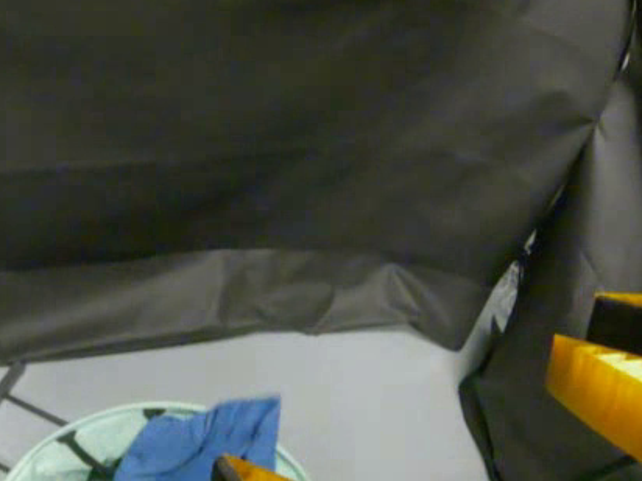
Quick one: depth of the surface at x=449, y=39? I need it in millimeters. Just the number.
685

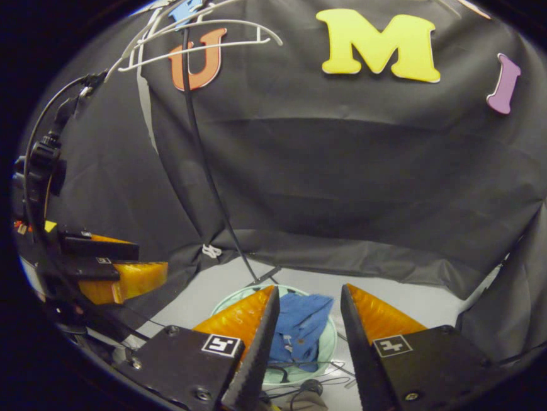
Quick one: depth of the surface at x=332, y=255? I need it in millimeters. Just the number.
1015

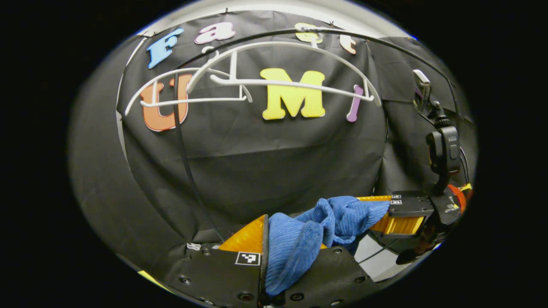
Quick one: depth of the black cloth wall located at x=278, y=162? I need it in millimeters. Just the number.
686

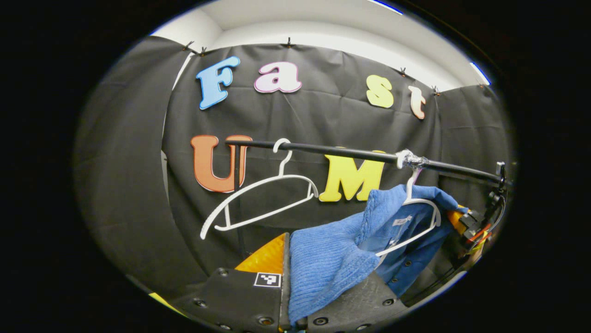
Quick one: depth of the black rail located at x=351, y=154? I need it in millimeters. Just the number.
243

